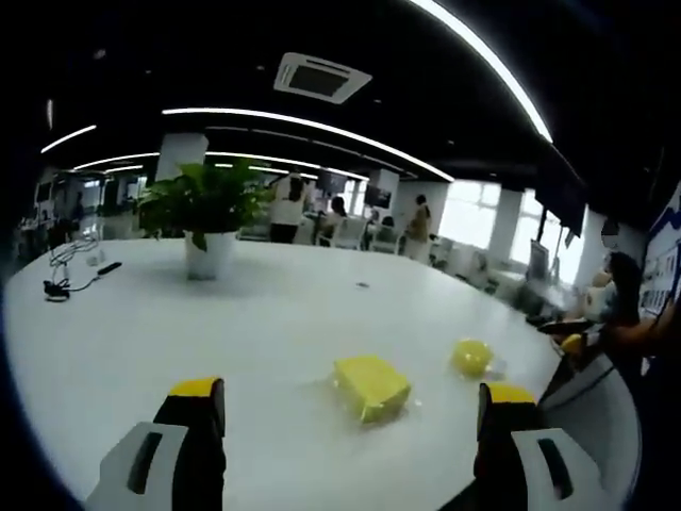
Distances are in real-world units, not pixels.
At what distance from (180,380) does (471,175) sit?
607.7 centimetres

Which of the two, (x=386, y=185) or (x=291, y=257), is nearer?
(x=291, y=257)

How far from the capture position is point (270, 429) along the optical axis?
19.1 cm

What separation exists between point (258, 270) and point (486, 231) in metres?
5.197

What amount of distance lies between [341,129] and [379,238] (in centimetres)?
222.6

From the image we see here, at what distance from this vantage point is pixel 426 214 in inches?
148.58

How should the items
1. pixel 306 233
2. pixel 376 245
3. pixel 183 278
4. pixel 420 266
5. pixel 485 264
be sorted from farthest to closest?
pixel 485 264 > pixel 376 245 > pixel 306 233 > pixel 420 266 > pixel 183 278

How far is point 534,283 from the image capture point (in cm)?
89.1

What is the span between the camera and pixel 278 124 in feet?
12.653

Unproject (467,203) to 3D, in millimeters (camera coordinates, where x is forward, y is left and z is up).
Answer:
(4883, -2876, 1837)

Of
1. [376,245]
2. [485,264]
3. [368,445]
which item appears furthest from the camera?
[485,264]

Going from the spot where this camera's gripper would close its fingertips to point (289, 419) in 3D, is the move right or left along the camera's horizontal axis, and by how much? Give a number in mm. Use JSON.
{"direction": "left", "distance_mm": 68}

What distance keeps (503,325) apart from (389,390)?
1.955ft

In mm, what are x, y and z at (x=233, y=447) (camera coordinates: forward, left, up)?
(153, 118, -168)

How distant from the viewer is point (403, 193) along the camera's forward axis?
6.613 metres

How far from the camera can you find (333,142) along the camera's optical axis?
4.768 meters

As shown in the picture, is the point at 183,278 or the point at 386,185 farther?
the point at 386,185

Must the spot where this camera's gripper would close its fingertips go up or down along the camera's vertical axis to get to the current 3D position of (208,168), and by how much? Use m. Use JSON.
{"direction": "up", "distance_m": 0.305}

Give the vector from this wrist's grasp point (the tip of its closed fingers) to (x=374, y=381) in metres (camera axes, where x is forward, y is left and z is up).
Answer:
(0.126, -0.029, -0.074)

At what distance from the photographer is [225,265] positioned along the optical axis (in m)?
0.540

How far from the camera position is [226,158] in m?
4.814

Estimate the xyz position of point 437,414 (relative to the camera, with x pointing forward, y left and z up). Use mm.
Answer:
(253, -118, -188)

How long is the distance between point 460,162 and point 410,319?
4.896m

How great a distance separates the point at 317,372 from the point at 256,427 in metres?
0.131

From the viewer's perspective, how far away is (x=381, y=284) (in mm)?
784

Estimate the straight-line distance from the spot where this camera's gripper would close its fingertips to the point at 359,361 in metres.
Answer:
0.172

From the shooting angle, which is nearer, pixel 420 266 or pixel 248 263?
pixel 248 263
